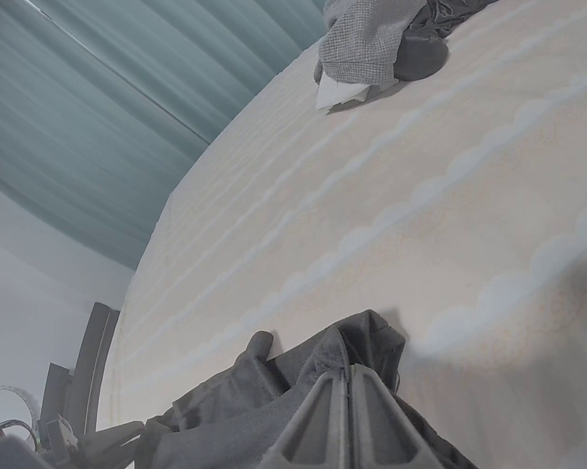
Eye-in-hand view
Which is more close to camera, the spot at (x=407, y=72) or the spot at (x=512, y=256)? That's the spot at (x=512, y=256).
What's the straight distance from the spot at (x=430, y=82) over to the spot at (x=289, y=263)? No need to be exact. roughly 0.21 meters
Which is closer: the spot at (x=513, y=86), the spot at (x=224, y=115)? It's the spot at (x=513, y=86).
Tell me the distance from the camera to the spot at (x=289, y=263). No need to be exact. Close to 0.20 meters.
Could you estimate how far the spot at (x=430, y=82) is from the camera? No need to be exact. Around 0.18 meters.
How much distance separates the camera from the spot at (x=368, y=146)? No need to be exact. Roughly 0.20 meters.
